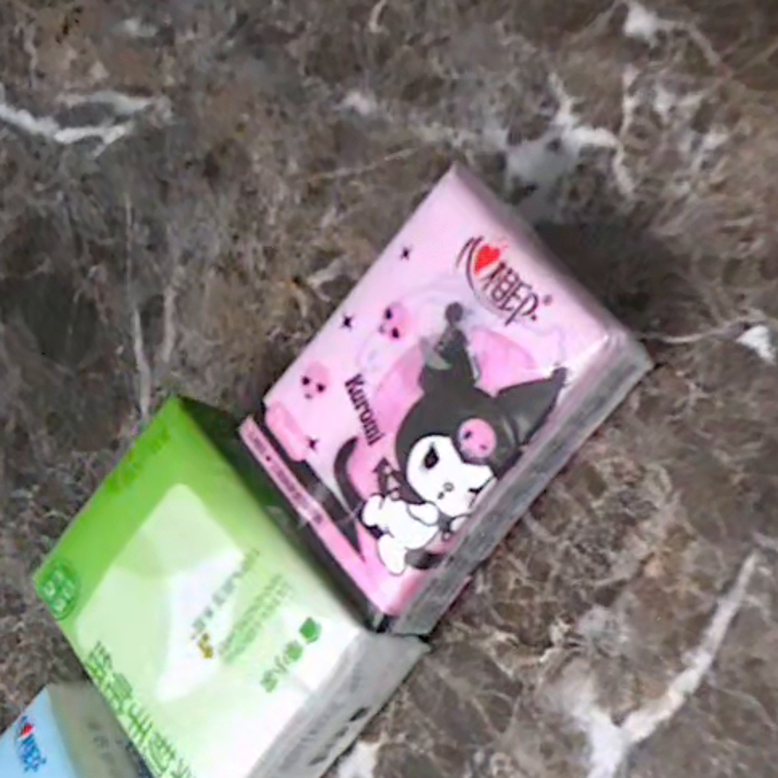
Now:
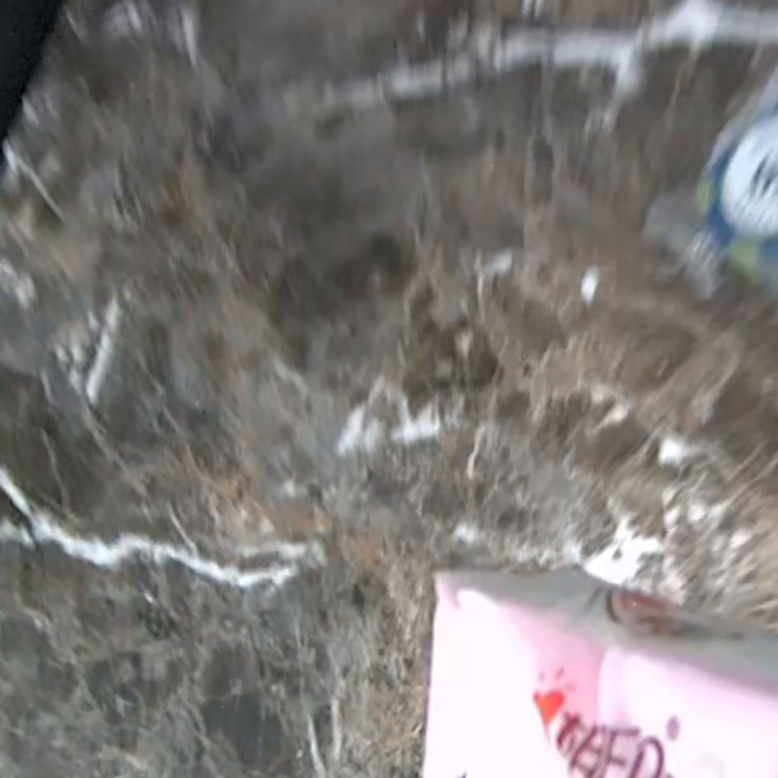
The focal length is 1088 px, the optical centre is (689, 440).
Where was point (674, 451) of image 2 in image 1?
[643, 23]
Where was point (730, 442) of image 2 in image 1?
[719, 17]
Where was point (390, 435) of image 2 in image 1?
out of view
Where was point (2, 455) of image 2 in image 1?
out of view
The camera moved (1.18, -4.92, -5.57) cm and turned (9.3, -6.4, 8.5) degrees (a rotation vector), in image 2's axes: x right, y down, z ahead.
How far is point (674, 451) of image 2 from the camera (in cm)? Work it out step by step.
In image 1: (643, 23)
Lens distortion: small, but non-square pixels can throw off triangulation
Depth ≈ 30.9 cm
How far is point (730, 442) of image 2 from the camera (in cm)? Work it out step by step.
In image 1: (719, 17)
Lens distortion: small, but non-square pixels can throw off triangulation
Depth ≈ 30.2 cm
